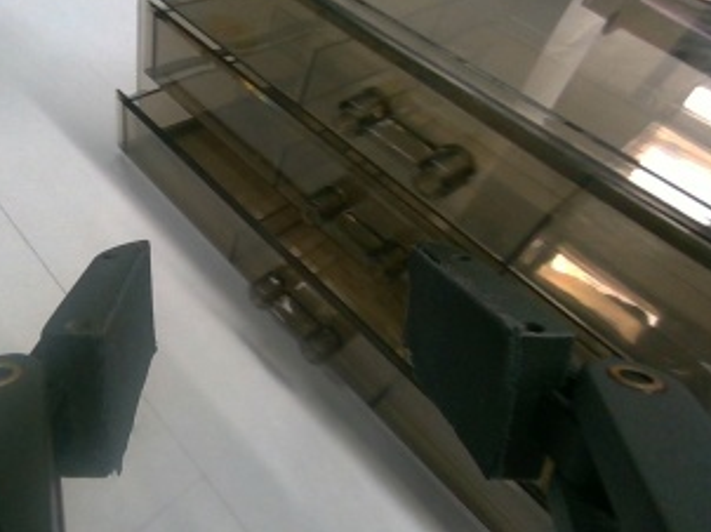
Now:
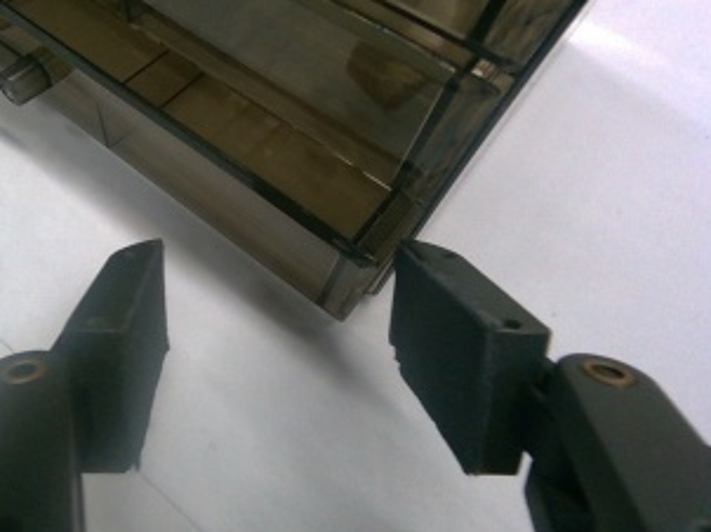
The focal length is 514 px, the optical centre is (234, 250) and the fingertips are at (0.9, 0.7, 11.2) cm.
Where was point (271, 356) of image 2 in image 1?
out of view
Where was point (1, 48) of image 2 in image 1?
[304, 315]
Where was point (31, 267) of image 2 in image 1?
[310, 515]
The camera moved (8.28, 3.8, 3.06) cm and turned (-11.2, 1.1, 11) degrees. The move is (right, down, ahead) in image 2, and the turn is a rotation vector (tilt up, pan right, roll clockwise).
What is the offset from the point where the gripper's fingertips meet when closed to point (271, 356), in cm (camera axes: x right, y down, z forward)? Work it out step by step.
In image 1: out of view, so can't triangulate
Depth ≈ 12.3 cm
Right of the camera = (x - centre x) · depth / focal length = (271 - 234) · 12.3 / 514 = 0.9 cm
Down from the camera = (y - centre y) · depth / focal length = (356 - 250) · 12.3 / 514 = 2.5 cm
From the fingertips = (right, down, depth) - fingertips = (0.9, 2.5, 12.3) - (0.9, 0.7, 11.2) = (0.0, 1.8, 1.1) cm
Is that point where the fingertips would close? no
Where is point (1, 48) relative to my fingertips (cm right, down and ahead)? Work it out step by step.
In image 1: (304, 315)
Lens distortion: small
With the camera's turn undone = (304, 315) rotated by (11.2, -1.1, -11) degrees = (295, 201)
Parallax in x = 295 - 1 = 294 px
Pixels from centre = 295 - 234 = 61 px
Depth = (focal length · move right - pixels from centre · move ahead) / parallax = (514 · 8.28 - 61 · 3.06) / 294 = (4255.92 - 186.66) / 294 = 4069.26 / 294 = 13.8 cm
Right of the camera = (x - centre x) · depth / focal length = (1 - 234) · 13.8 / 514 = -6.3 cm
Down from the camera = (y - centre y) · depth / focal length = (48 - 250) · 13.8 / 514 = -5.4 cm
From the fingertips = (right, down, depth) - fingertips = (-6.3, -5.4, 13.8) - (0.9, 0.7, 11.2) = (-7.2, -6.1, 2.6) cm
Is that point where the fingertips would close? no
